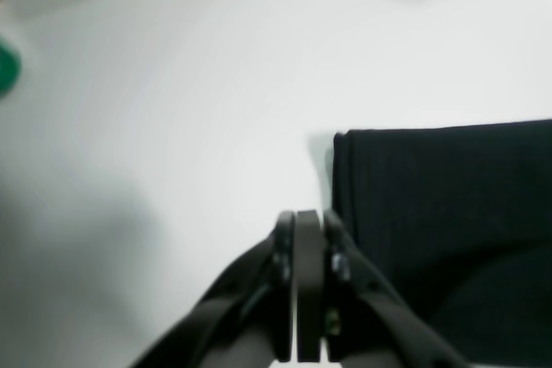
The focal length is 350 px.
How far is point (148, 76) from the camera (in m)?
0.280
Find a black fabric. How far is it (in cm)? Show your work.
Pixel: (528, 223)
Edge pixels: (522, 122), (522, 367)
Apparent size = 367 - 122 = 245 px
Actual size ~ 15.8 cm
Depth = focal length * actual size / apparent size = 350 * 15.8 / 245 = 22.6 cm
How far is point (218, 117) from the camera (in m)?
0.271
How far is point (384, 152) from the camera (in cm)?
24.7
